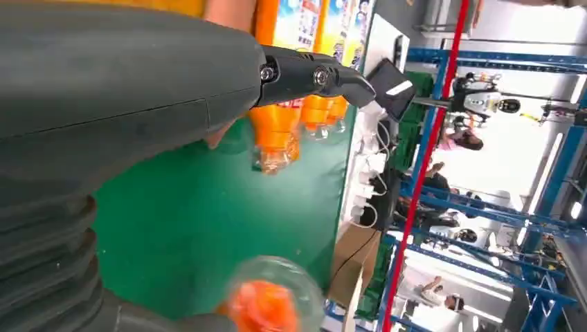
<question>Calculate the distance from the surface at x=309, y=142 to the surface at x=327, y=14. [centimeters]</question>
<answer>Approx. 25.3 centimeters</answer>
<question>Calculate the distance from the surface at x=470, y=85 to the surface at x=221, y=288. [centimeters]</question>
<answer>Approx. 345.2 centimeters</answer>
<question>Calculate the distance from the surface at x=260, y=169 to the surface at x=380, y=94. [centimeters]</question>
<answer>Approx. 49.6 centimeters</answer>
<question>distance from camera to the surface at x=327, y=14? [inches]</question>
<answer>Approx. 18.4 inches</answer>
